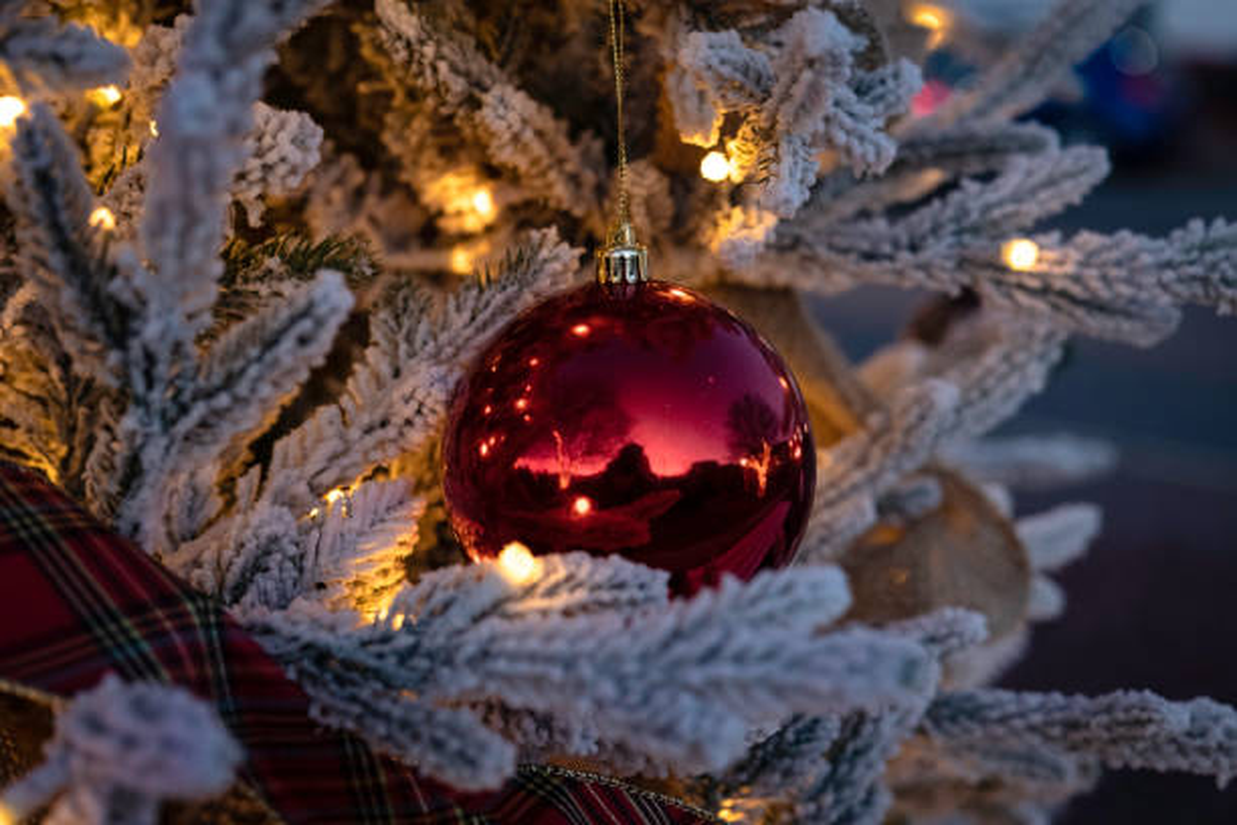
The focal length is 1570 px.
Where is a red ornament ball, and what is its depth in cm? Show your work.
Position in the image: (633, 435)
Edge pixels: (451, 415), (815, 464)
Span in the image = √((815 − 451)² + (464 − 415)²) = 367 px
True span ≈ 8.0 cm
Distance = focal length × true span ÷ span in the image = 1570 × 8.0 ÷ 367 = 34.2 cm
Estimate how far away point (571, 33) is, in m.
0.442
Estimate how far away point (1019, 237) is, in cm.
43.2
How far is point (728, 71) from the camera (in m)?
0.346
